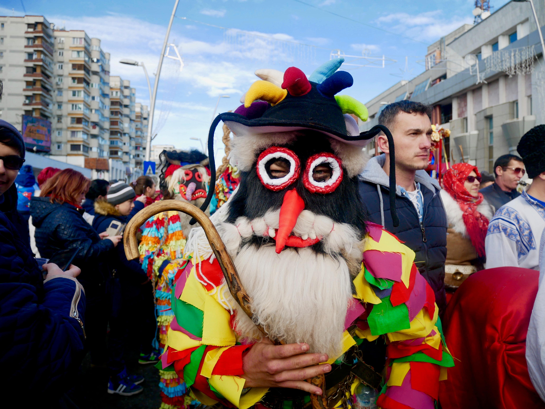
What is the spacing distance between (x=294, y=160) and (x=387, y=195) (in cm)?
106

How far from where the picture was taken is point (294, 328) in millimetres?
1134

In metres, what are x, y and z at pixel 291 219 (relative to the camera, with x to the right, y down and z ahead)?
(0.06, 0.05, 1.12)

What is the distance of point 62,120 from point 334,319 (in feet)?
202

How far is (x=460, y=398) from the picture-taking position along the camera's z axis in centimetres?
152

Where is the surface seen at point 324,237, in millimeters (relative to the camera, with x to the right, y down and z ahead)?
(177, 114, 1211)

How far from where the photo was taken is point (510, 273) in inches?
58.6

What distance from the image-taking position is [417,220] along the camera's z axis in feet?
6.87

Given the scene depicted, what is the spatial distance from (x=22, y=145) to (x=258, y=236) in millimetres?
920

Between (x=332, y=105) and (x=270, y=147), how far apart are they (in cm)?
28

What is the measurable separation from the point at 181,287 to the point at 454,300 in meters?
1.26

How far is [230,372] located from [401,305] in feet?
2.15

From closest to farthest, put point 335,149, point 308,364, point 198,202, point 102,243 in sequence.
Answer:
point 308,364
point 335,149
point 102,243
point 198,202

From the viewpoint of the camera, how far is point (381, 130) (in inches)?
48.6

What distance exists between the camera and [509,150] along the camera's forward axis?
16344mm

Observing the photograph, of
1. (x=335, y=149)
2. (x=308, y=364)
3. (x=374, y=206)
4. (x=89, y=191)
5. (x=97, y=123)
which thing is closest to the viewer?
(x=308, y=364)

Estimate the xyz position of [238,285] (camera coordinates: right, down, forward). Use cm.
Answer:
(-11, 25, 111)

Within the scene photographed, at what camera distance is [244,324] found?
1219 millimetres

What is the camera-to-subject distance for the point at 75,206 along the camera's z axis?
9.41ft

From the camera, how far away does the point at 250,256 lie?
1.19 meters

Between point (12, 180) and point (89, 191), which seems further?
point (89, 191)

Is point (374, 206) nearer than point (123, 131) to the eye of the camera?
Yes
